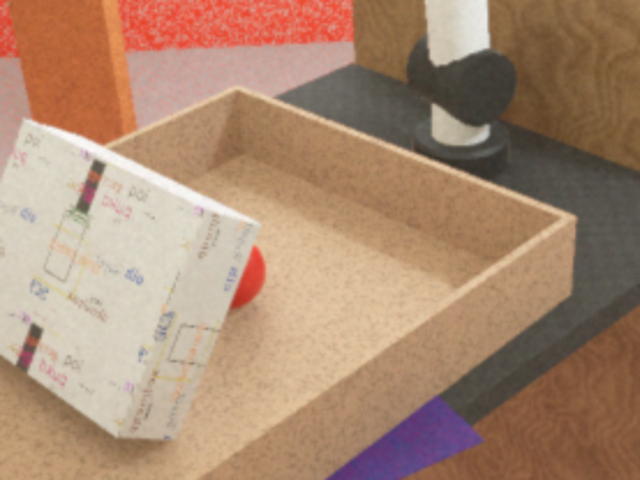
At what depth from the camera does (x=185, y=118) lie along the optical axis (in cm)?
115.3

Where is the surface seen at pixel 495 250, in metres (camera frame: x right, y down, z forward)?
(0.150, 0.009, 1.022)

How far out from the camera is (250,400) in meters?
0.894

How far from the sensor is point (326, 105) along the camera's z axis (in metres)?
1.320

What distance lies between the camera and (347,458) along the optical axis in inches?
32.77

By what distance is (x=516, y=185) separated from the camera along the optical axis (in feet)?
3.763

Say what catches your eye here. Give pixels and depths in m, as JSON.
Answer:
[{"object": "box", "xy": [102, 280], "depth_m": 0.850}]

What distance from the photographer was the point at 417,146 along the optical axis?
1159mm

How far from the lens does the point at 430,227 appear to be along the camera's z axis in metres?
1.069

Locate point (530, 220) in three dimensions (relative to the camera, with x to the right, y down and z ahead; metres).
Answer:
(0.171, -0.016, 0.978)

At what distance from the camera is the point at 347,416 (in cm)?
81.5
